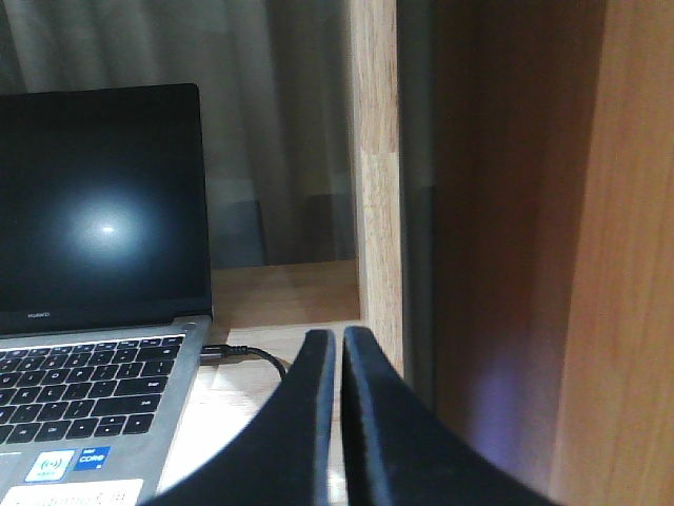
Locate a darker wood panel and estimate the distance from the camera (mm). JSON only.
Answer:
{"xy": [527, 231], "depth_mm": 444}

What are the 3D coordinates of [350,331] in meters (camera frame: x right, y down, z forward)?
(0.003, 0.021, 0.113)

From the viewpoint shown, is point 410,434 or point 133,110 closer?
point 410,434

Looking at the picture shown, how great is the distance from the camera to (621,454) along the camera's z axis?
295 millimetres

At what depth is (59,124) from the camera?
48.0 cm

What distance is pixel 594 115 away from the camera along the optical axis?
344 millimetres

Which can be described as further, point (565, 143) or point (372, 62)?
point (565, 143)

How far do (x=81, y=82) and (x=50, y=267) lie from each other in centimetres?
23.2

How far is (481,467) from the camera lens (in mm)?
66

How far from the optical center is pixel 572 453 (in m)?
0.359

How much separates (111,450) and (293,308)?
19.1 cm

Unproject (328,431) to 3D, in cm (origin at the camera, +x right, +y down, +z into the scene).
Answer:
(-0.1, 2.9, 7.7)

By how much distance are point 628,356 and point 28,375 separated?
0.407 meters

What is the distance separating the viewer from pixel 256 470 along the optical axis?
0.214ft

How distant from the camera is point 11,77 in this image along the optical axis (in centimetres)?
58.5

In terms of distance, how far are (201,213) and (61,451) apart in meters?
0.227

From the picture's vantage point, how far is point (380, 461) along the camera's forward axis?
0.220ft

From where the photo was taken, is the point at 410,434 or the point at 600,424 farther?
the point at 600,424
